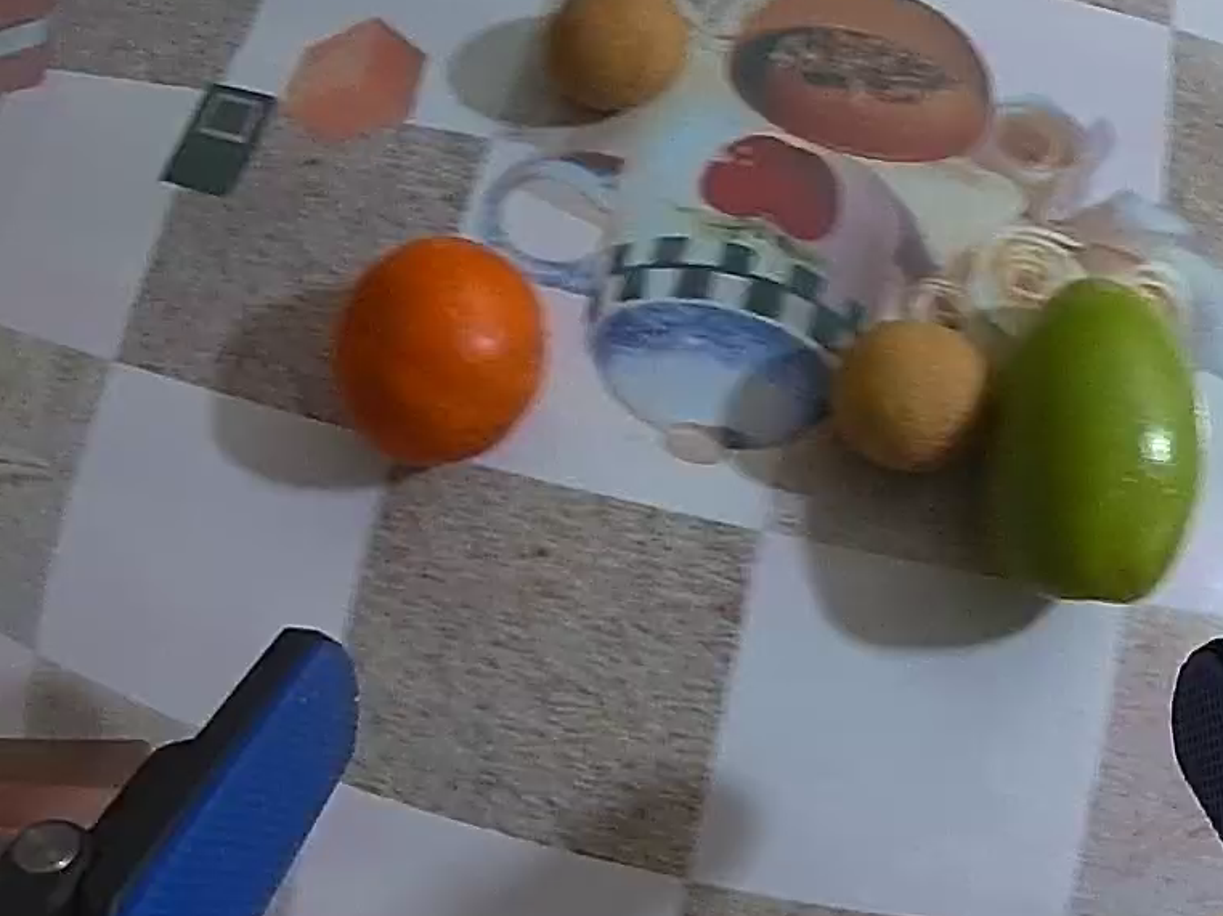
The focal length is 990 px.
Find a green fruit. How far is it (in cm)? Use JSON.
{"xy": [1101, 424], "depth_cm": 14.0}
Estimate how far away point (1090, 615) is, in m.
0.163
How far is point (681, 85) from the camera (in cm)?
18.9
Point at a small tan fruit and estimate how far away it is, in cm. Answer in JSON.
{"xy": [914, 380], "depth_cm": 15.3}
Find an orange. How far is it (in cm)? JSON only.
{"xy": [440, 329], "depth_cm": 14.2}
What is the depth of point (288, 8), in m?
0.191
